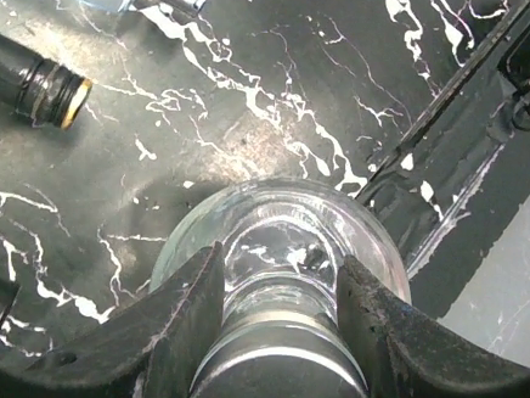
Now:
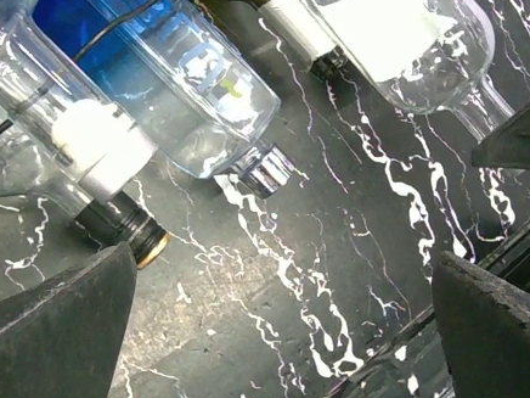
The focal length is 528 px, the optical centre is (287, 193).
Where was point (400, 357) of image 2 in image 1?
[407, 166]
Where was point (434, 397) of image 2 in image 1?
[453, 199]
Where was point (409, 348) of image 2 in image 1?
[415, 155]
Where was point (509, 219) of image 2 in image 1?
out of view
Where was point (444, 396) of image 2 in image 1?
[463, 196]
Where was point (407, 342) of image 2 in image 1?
[413, 149]
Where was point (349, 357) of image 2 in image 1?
[349, 178]
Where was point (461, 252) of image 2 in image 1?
[456, 38]
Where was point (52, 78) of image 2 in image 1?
out of view
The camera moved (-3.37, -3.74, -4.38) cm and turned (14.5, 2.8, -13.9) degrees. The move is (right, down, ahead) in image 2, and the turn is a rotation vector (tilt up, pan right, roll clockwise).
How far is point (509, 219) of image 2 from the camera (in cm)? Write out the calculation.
In image 1: out of view, so can't triangulate
Depth by eye: about 53.4 cm
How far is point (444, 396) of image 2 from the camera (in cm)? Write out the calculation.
In image 1: (463, 196)
Lens distortion: small
Corrected for the turn = (463, 196) rotated by (-14.5, -2.8, 13.9) degrees = (419, 372)
Parallax in x = 419 - 444 = -25 px
Pixels from centre = 419 - 287 = 132 px
Depth = (focal length * move right - pixels from centre * move ahead) / parallax = (528 * (-3.37) - 132 * (-4.38)) / (-25) = (-1779.36 - (-578.16)) / (-25) = -1201.2 / (-25) = 48.0 cm
